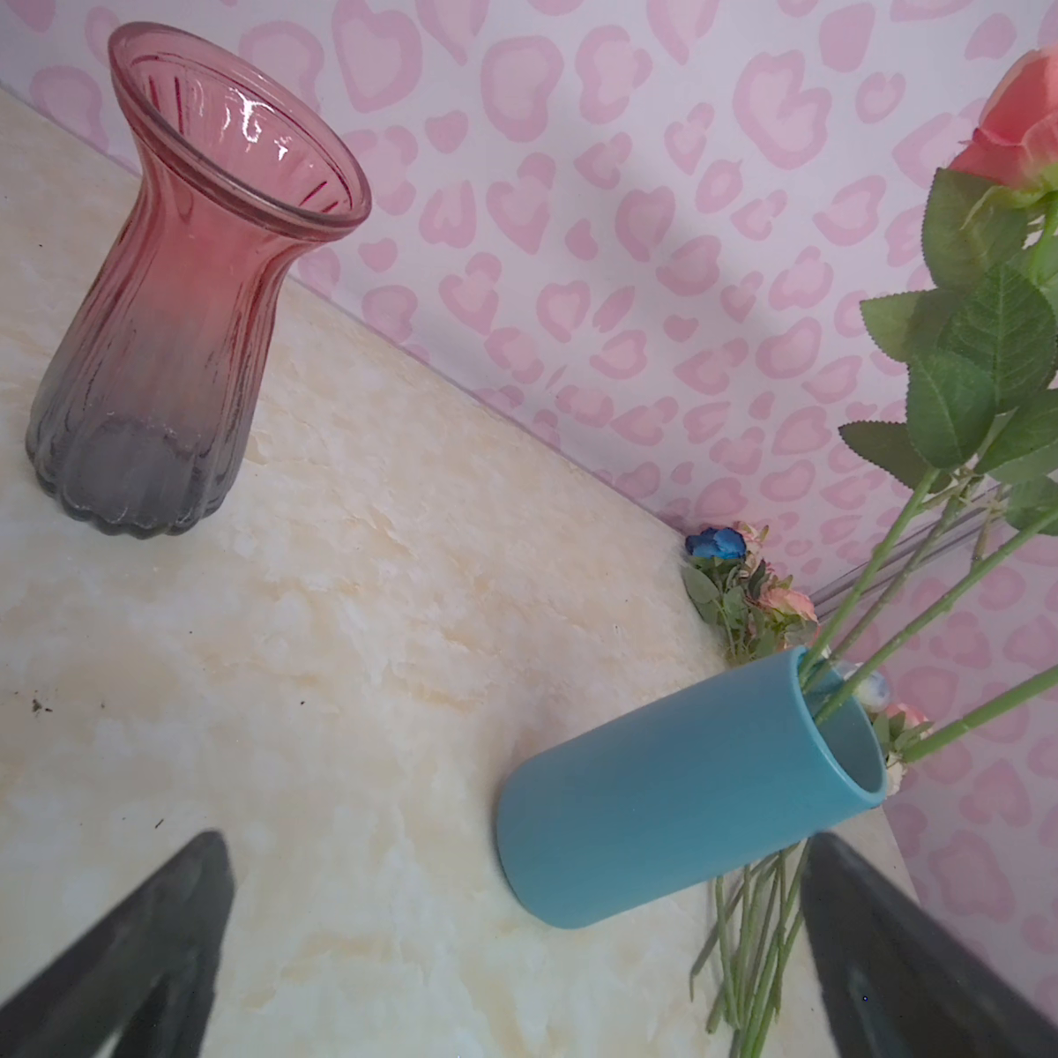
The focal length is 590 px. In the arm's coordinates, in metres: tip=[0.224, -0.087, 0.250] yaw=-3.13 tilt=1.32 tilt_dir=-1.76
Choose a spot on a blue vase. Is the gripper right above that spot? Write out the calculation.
Blue vase: pixel (705, 780)
Where the gripper would land: (110, 1051)
Error right in the picture ≈ 0.187 m
Error up in the picture ≈ 0.091 m
Picture right, in the arm's axes = (cos(yaw), sin(yaw)) = (cos(-3.13), sin(-3.13)) = (-1.000, -0.012)
Picture up, in the arm's axes = (-sin(yaw), cos(yaw)) = (0.012, -1.000)
Move = error right × picture right + error up × picture up = 0.187 × (-1.000, -0.012) + 0.091 × (0.012, -1.000) = (-0.186, -0.093) m
New position = tip + move = (0.224, -0.087) + (-0.186, -0.093) = (0.038, -0.180) m
Distance to move = √((-0.186)² + (-0.093)²) = 0.208 m
Lined up (within 0.02 m)? 0.208 ≥ 0.02, so no
